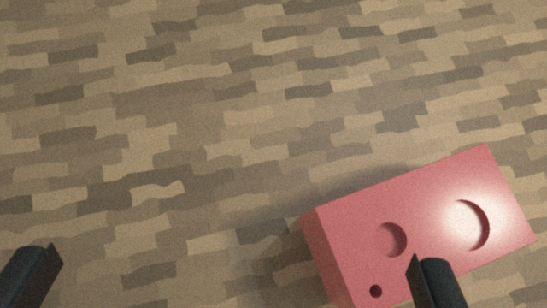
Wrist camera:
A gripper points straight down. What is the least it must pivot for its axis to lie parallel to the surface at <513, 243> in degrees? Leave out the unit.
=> 90
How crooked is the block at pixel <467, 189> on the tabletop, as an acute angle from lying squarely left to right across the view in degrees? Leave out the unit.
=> 21
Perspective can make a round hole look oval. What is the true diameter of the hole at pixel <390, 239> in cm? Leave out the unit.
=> 2
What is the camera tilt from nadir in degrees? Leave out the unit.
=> 16
